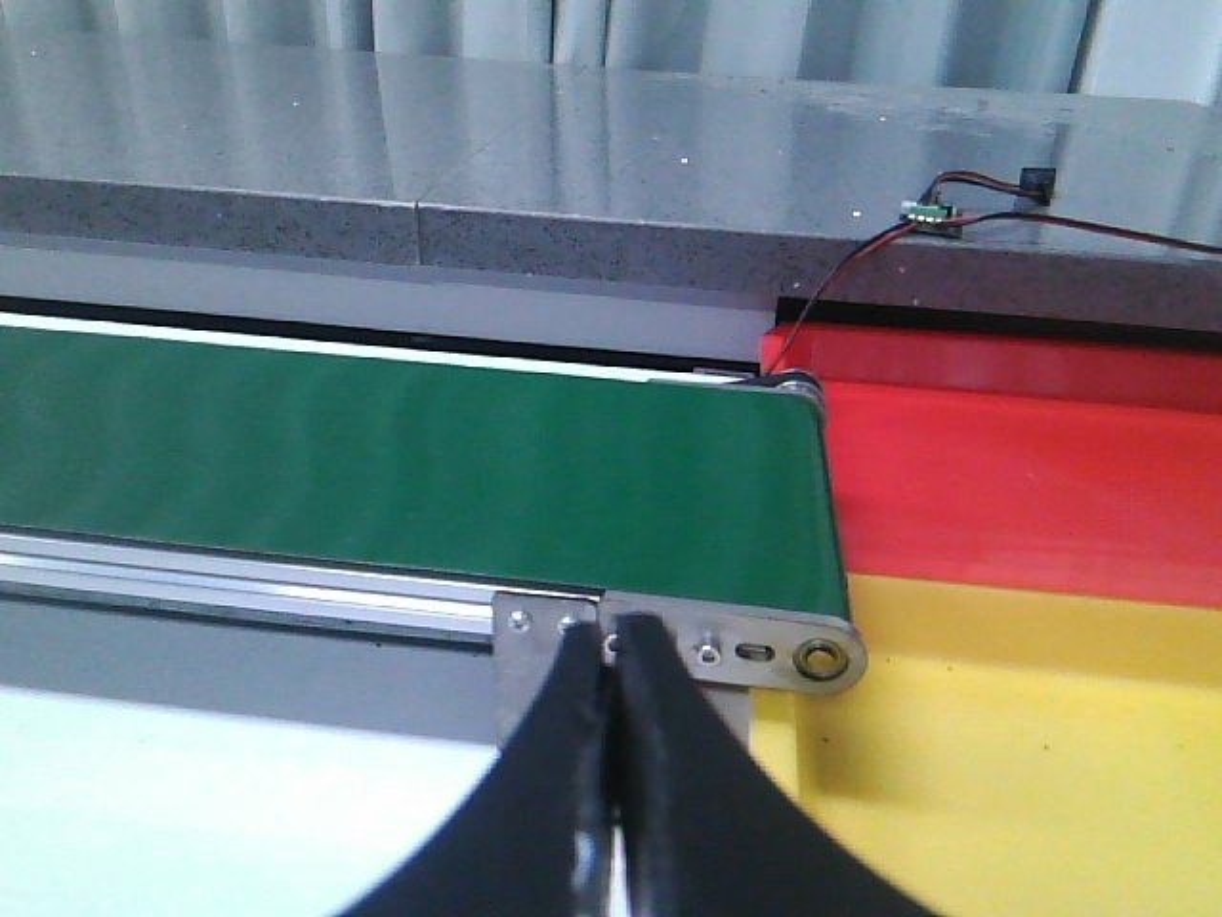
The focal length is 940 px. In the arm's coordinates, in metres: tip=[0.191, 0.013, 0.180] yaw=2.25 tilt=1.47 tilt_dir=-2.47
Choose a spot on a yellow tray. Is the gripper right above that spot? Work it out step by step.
Yellow tray: at (1012, 765)
Spot straight below the gripper: below the picture
Offset right in the picture ≈ 0.138 m
Offset up in the picture ≈ 0.148 m
Picture right, in the arm's axes = (cos(yaw), sin(yaw)) = (cos(2.25), sin(2.25)) = (-0.628, 0.778)
Picture up, in the arm's axes = (-sin(yaw), cos(yaw)) = (-0.778, -0.628)
Move = offset right × picture right + offset up × picture up = 0.138 × (-0.628, 0.778) + 0.148 × (-0.778, -0.628) = (-0.202, 0.014) m
Goal = tip + move = (0.191, 0.013) + (-0.202, 0.014) = (-0.011, 0.027) m
Distance to move = √((-0.202)² + 0.014²) = 0.202 m
Lined up (within 0.02 m)? 0.202 ≥ 0.02, so no
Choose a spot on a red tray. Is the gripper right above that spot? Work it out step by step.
Red tray: at (1032, 478)
Spot straight below the gripper: below the picture
Offset right in the picture ≈ 0.219 m
Offset up in the picture ≈ 0.338 m
Picture right, in the arm's axes = (cos(yaw), sin(yaw)) = (cos(2.25), sin(2.25)) = (-0.628, 0.778)
Picture up, in the arm's axes = (-sin(yaw), cos(yaw)) = (-0.778, -0.628)
Move = offset right × picture right + offset up × picture up = 0.219 × (-0.628, 0.778) + 0.338 × (-0.778, -0.628) = (-0.400, -0.042) m
Goal = tip + move = (0.191, 0.013) + (-0.400, -0.042) = (-0.209, -0.029) m
Distance to move = √((-0.400)² + (-0.042)²) = 0.402 m
Lined up (within 0.02 m)? 0.402 ≥ 0.02, so no
